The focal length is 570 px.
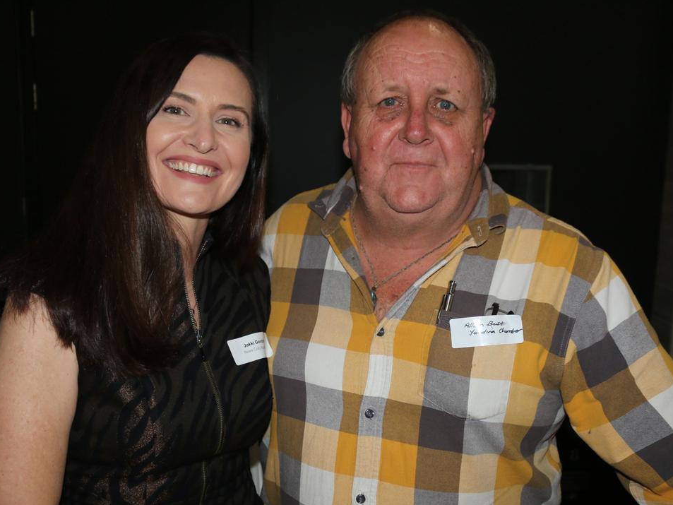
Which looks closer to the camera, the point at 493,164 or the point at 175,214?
the point at 175,214

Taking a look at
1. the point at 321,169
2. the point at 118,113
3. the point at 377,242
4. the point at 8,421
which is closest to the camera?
the point at 8,421

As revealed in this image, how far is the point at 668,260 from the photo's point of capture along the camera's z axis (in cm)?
305

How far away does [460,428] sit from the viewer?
1351 mm

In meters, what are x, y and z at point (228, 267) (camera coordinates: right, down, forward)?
(-0.30, 0.04, 1.57)

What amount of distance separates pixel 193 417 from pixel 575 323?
34.8 inches

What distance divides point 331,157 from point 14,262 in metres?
1.96

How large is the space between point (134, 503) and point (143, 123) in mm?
833

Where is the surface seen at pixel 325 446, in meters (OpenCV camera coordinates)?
(-0.03, 0.48, 1.41)

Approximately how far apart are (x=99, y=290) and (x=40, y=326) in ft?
0.43

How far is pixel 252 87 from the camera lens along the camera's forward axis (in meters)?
1.48

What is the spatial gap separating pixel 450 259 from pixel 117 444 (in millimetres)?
866

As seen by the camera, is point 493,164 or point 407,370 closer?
point 407,370

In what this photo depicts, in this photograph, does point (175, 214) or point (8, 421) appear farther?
point (175, 214)

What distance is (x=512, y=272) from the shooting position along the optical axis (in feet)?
4.54

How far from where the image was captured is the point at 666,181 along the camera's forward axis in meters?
3.06

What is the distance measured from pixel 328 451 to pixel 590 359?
0.66m

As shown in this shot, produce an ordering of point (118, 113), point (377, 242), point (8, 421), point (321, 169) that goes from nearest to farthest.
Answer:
point (8, 421) < point (118, 113) < point (377, 242) < point (321, 169)

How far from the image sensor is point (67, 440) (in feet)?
3.81

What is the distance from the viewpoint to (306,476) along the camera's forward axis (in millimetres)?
1445

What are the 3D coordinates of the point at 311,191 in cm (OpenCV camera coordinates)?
(-8, -20, 185)

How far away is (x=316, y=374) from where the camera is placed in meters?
1.45

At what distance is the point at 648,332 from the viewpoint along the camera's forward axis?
130cm
